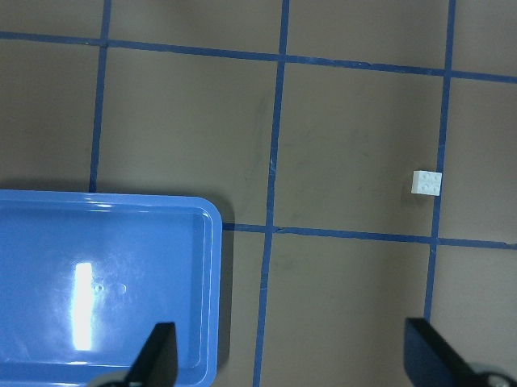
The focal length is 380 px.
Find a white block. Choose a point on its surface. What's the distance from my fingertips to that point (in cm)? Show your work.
Where the fingertips would meet: pixel (287, 328), depth: about 16.0 cm
White block: pixel (426, 181), depth: about 52.4 cm
Ahead = object depth - fingertip depth = 52.4 - 16.0 = 36.4 cm
Right of the fingertips: about 21.9 cm
Down from the fingertips: about -7.4 cm
Straight-line distance = sqrt(ahead^2 + right^2 + down^2) = sqrt(36.4^2 + 21.9^2 + (-7.4)^2) = 43.1 cm
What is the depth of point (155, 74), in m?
0.512
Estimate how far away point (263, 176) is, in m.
0.522
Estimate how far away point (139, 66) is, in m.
0.510
